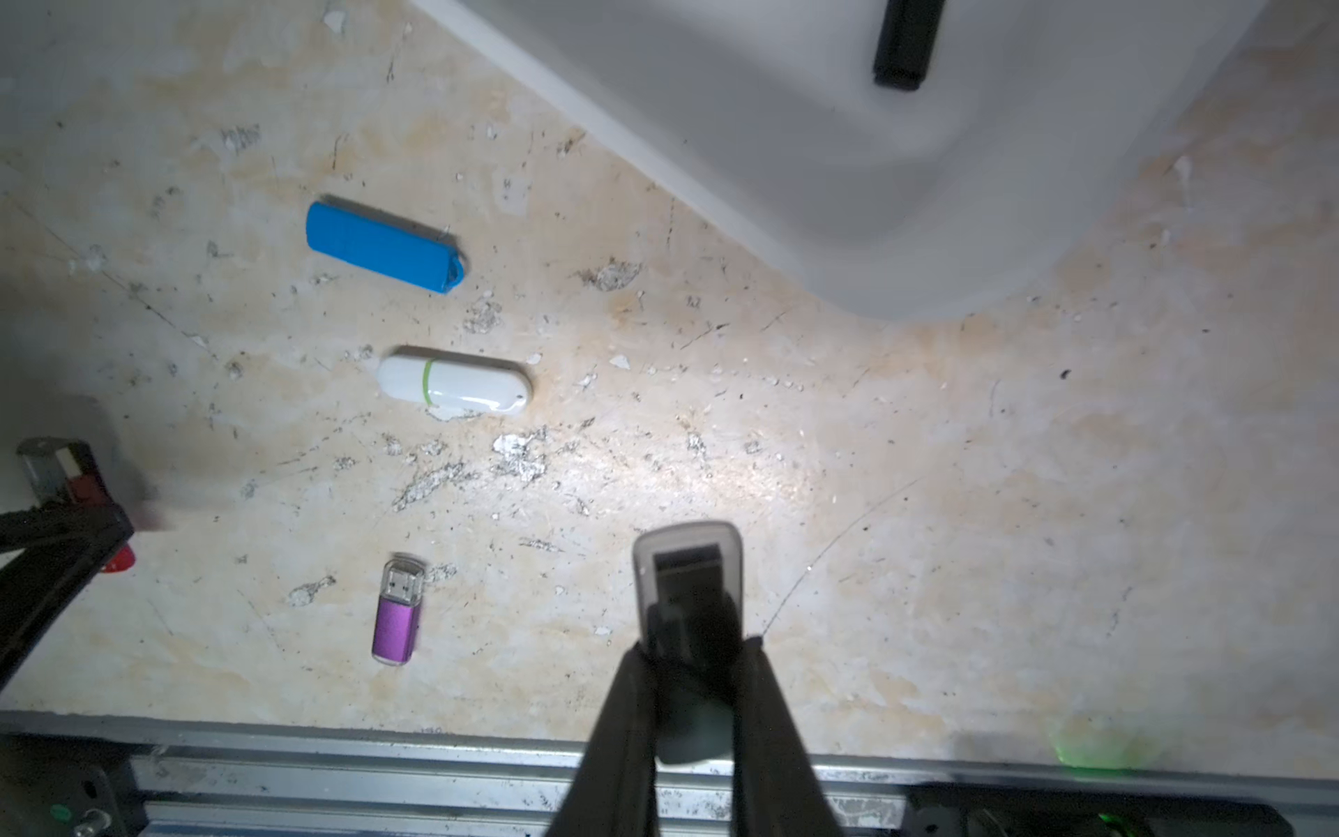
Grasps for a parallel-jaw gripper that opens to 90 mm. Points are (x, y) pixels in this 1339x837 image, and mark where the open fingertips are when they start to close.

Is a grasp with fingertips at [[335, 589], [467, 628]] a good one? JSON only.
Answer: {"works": true}

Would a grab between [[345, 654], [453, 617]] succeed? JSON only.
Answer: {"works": false, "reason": "slips"}

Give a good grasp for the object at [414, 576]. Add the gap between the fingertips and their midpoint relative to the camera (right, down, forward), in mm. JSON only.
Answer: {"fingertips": [[360, 601], [442, 621]], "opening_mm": 39, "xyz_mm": [-131, 87, 221]}

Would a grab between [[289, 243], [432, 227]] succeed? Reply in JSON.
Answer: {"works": false, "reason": "slips"}

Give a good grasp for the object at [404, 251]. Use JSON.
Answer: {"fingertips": [[386, 303], [399, 192]]}

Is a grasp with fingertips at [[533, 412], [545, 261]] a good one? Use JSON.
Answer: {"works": false, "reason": "slips"}

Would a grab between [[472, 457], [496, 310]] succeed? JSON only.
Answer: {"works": true}

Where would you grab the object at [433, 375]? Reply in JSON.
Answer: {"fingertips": [[445, 425], [451, 333]]}

